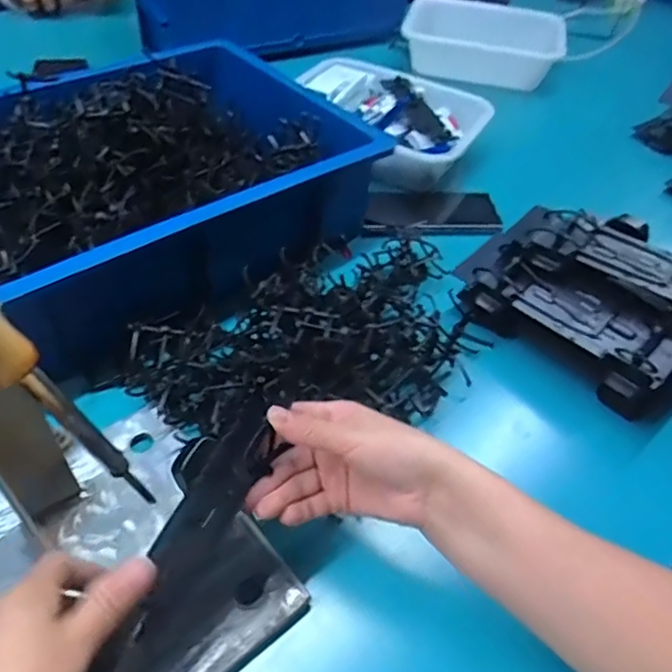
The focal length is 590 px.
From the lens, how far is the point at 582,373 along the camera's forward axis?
485mm

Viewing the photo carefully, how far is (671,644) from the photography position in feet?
0.960

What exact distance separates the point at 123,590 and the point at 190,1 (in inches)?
30.86

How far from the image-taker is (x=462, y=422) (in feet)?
1.835

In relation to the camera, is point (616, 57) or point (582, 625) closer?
point (582, 625)

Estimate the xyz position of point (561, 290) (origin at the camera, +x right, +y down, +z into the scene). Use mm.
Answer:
(191, -39, 499)

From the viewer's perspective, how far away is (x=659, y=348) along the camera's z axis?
451 millimetres

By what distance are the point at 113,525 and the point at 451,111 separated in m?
0.619

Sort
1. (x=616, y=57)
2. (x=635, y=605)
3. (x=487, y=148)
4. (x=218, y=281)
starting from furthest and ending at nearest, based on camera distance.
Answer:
(x=487, y=148) > (x=616, y=57) > (x=218, y=281) > (x=635, y=605)

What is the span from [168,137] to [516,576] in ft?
1.504

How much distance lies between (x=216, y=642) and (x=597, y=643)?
0.684 feet

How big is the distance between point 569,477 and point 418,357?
20.5cm

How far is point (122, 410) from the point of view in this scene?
18.24 inches

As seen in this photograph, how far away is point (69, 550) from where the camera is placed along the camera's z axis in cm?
37.7

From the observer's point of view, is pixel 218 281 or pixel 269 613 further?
pixel 218 281

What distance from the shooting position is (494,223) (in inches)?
25.48

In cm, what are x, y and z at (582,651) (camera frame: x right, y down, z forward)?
(12.9, 16.5, 31.1)

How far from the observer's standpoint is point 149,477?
0.422 metres

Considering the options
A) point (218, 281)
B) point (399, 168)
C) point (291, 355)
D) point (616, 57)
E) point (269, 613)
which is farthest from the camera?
point (616, 57)

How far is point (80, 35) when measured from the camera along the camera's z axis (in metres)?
0.915

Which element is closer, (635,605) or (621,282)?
(635,605)

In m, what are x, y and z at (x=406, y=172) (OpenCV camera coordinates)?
(0.078, -0.180, 0.648)

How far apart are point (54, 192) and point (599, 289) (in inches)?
18.22
